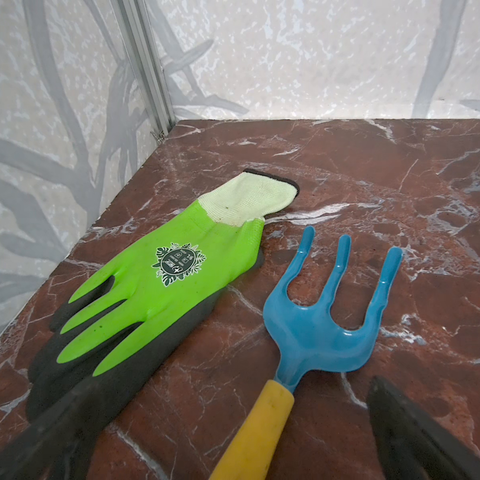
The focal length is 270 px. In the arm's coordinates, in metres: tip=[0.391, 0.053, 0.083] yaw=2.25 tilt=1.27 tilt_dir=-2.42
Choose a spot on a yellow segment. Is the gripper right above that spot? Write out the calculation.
Yellow segment: at (244, 464)
Going straight down, the gripper lands at: (245, 437)
Error right in the picture ~ -0.002 m
Error up in the picture ~ -0.010 m
Picture right, in the arm's axes = (cos(yaw), sin(yaw)) = (cos(2.25), sin(2.25)) = (-0.628, 0.778)
Picture up, in the arm's axes = (-sin(yaw), cos(yaw)) = (-0.778, -0.628)
Move = error right * picture right + error up * picture up = -0.002 * (-0.628, 0.778) + (-0.010) * (-0.778, -0.628) = (0.009, 0.005) m
Target = tip + move = (0.391, 0.053) + (0.009, 0.005) = (0.400, 0.058) m
Length of the move = sqrt(0.009**2 + 0.005**2) = 0.010 m
Lined up (within 0.02 m)? 0.010 < 0.02, so yes
